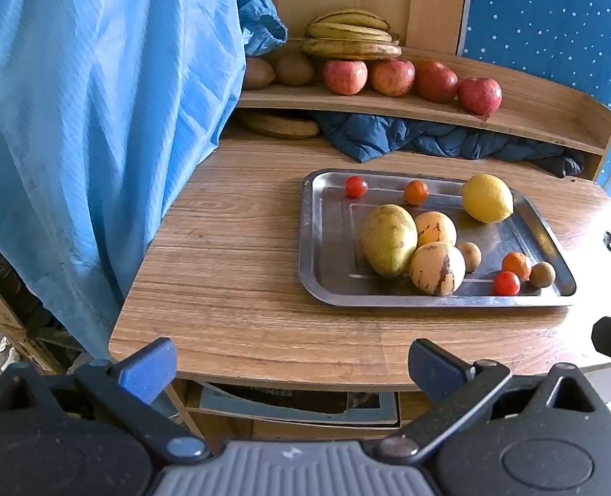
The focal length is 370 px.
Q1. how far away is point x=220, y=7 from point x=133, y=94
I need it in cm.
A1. 19.3

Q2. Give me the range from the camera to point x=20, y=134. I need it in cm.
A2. 26.6

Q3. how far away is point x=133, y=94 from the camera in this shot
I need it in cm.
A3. 32.0

